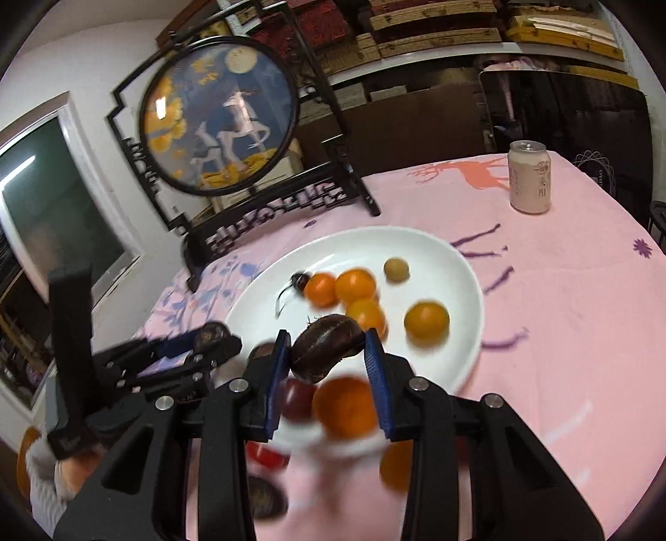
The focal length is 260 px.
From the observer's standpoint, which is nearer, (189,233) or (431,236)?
(431,236)

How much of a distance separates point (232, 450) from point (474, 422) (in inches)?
2.83

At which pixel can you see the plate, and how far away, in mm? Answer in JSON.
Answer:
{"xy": [450, 266], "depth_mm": 220}

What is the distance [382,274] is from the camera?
0.274 metres

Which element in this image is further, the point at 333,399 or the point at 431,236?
the point at 431,236

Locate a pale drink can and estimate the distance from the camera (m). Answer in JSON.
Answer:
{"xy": [530, 177], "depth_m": 0.227}

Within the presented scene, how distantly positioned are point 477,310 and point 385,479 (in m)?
0.132

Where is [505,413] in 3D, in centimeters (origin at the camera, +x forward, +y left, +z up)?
(5.7, -5.5, -4.4)

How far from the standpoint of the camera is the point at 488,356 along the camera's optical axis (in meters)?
0.162

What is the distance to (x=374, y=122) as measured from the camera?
93.1cm

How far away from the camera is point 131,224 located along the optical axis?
1004mm

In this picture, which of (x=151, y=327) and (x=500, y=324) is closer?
(x=500, y=324)

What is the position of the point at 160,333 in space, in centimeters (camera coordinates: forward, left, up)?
(38.0, 30.5, -11.0)

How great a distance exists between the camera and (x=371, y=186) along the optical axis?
49.9cm

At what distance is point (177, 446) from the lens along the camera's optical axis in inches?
2.06

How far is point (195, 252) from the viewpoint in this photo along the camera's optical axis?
47.6 centimetres

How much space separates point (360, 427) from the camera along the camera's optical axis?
0.441 feet

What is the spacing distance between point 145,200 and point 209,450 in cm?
144.3

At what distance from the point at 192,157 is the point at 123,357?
366 millimetres
